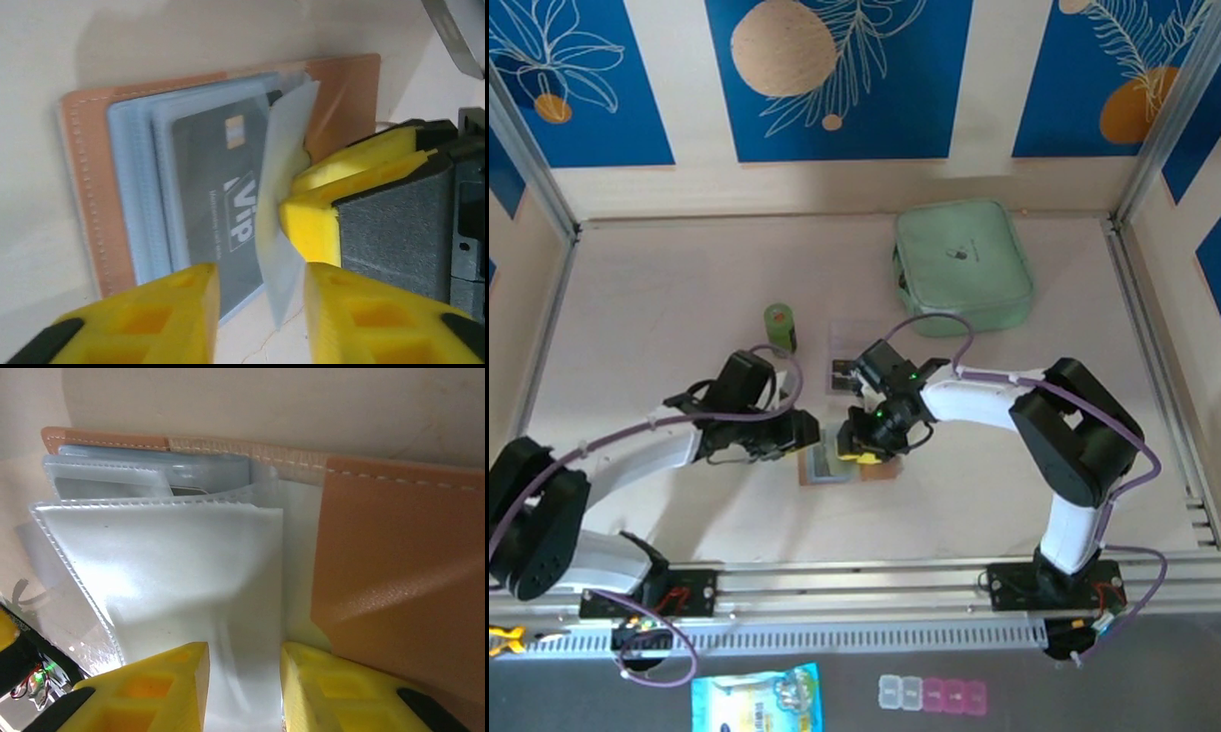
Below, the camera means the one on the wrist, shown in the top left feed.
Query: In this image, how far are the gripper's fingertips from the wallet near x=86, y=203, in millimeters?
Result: Close to 59 millimeters.
